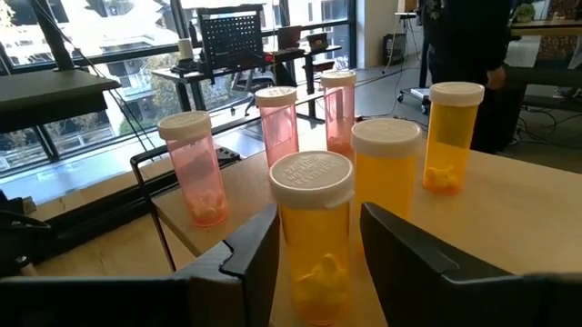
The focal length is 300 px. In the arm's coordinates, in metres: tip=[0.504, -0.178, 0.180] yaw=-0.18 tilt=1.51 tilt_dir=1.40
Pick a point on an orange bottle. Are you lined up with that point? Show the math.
Orange bottle: pixel (314, 232)
Where the gripper would land, going straight down: (325, 214)
Gap right in the image ≈ -0.004 m
Gap up in the image ≈ -0.016 m
Image right, in the arm's axes = (cos(yaw), sin(yaw)) = (cos(-0.18), sin(-0.18)) = (0.984, -0.179)
Image up, in the arm's axes = (-sin(yaw), cos(yaw)) = (0.179, 0.984)
Move = gap right * image right + gap up * image up = -0.004 * (0.984, -0.179) + (-0.016) * (0.179, 0.984) = (-0.007, -0.015) m
Target = tip + move = (0.504, -0.178) + (-0.007, -0.015) = (0.497, -0.193) m
Distance to move = sqrt((-0.007)^2 + (-0.015)^2) = 0.017 m
Lined up (within 0.02 m)? 0.017 < 0.02, so yes
